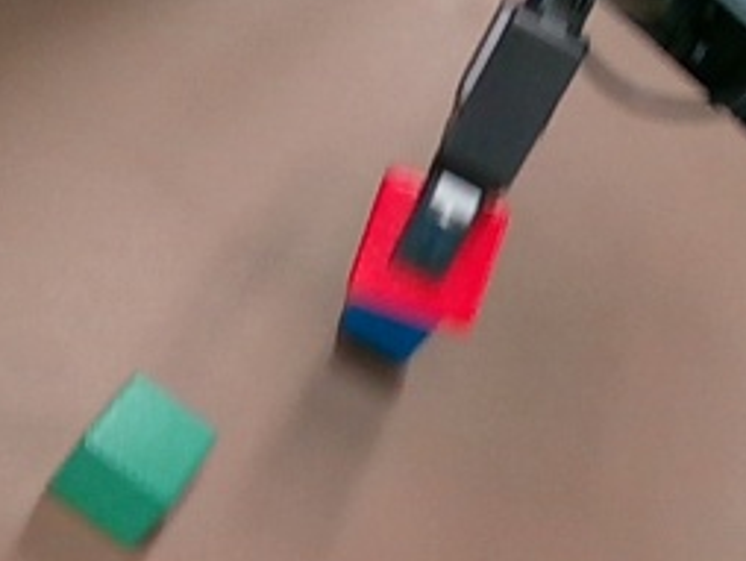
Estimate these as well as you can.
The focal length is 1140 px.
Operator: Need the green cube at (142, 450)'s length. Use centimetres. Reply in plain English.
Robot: 6.8 centimeters or so.
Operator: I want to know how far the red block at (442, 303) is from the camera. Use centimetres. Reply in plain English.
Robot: I'd say 53.0 centimeters.
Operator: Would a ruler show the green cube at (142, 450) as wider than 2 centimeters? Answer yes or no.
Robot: Yes.
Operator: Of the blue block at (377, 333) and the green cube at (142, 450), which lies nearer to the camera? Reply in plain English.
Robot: Looks like the green cube.
